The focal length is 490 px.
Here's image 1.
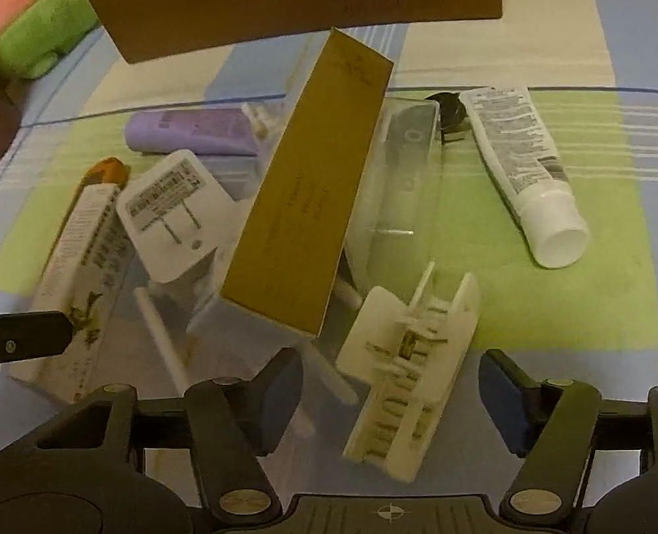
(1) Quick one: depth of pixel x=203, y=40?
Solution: Maybe 38.5cm.
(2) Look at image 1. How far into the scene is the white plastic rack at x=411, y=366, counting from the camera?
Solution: I'd estimate 16.7cm.
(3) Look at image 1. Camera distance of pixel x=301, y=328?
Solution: Estimated at 16.1cm.
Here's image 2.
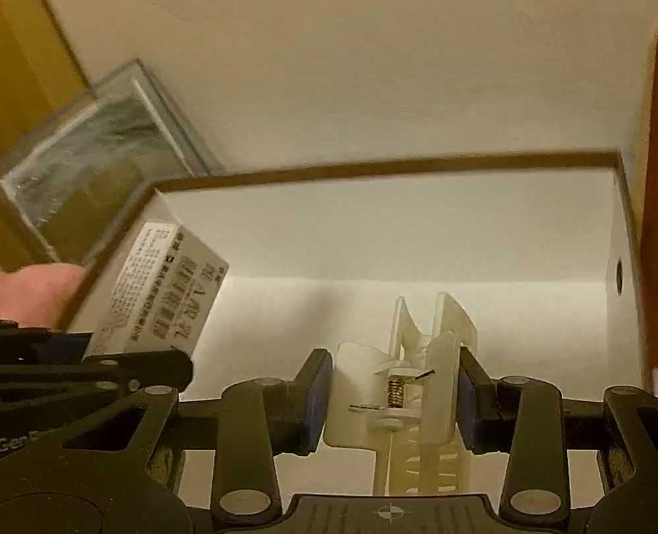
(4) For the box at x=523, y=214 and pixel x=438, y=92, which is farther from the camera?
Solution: Pixel x=438, y=92, by depth.
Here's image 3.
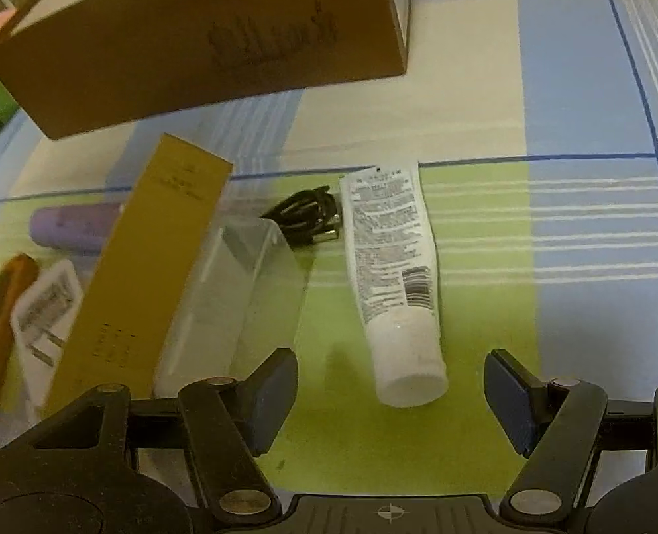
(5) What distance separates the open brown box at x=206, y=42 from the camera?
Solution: 29.9cm.
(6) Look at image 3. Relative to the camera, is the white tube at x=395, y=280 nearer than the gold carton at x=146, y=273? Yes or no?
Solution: No.
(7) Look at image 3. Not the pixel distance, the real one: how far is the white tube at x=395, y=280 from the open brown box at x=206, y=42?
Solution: Estimated: 20.9cm.
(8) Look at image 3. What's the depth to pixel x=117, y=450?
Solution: Its depth is about 7.0cm.
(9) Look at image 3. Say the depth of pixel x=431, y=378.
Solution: It's roughly 18.1cm from the lens.
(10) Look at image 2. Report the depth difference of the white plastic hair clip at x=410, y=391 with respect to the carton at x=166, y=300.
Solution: -7.6cm, approximately.
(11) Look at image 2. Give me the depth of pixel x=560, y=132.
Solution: Around 39.9cm.
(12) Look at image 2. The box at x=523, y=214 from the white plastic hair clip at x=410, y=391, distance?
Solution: Approximately 19.6cm.
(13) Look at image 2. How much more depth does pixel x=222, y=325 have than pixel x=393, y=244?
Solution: Pixel x=222, y=325 sits 7.1cm further back.
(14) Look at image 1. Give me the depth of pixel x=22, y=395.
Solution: Looks like 26.0cm.
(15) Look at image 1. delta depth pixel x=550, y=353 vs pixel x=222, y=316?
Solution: Estimated 3.4cm.
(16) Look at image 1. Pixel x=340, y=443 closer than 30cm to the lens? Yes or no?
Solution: Yes.
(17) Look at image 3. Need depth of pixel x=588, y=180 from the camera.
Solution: It's about 22.7cm away.
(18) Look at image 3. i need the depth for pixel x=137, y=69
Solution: It's about 32.6cm away.
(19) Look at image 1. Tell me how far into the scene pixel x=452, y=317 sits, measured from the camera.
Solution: 17.0cm, roughly.
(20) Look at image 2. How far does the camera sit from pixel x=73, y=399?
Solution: Somewhere near 12.9cm.
